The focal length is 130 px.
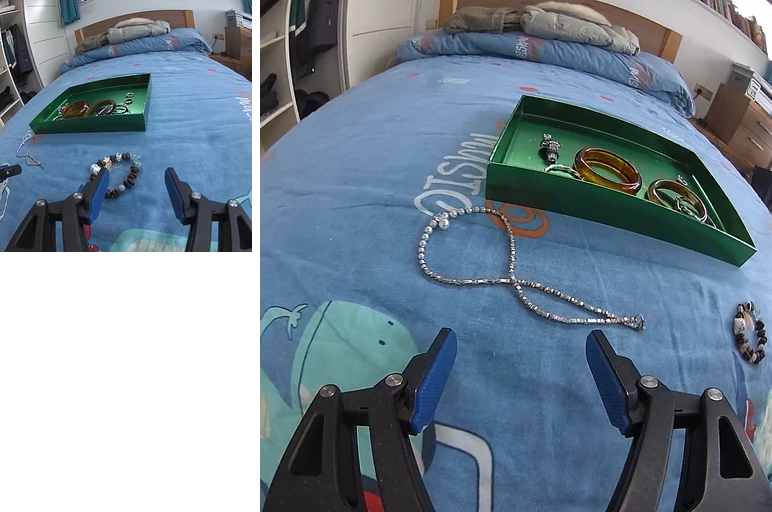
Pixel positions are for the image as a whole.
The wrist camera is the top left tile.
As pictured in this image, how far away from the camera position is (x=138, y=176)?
15.3 centimetres

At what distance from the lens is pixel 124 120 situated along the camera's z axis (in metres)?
0.21

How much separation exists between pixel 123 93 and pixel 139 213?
301mm

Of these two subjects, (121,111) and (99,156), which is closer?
(99,156)

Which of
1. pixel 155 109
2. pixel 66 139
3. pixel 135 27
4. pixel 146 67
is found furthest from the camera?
pixel 135 27

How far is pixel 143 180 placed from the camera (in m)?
0.15

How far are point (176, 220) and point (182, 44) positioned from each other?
1289 millimetres

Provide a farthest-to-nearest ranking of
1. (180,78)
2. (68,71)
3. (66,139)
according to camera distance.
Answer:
1. (68,71)
2. (180,78)
3. (66,139)

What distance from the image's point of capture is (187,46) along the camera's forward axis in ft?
3.17

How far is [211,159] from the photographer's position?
144 mm

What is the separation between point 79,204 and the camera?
64 millimetres

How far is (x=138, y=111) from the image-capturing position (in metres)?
0.27

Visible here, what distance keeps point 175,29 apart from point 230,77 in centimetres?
112.1

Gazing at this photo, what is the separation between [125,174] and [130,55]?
116.9 centimetres

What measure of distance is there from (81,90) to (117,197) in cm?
40.4

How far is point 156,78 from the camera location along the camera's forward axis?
427mm

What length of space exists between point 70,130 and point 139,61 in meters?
0.66

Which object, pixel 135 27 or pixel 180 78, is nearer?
pixel 180 78

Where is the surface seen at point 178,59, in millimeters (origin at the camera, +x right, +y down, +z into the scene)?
(299, -396, 664)

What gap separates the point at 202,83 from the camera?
341mm

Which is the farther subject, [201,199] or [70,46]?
[70,46]

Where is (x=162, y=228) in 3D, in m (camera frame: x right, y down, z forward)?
(0.034, 0.101, 0.098)

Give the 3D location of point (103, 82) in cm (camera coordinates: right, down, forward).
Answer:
(-7.6, -14.2, 41.3)
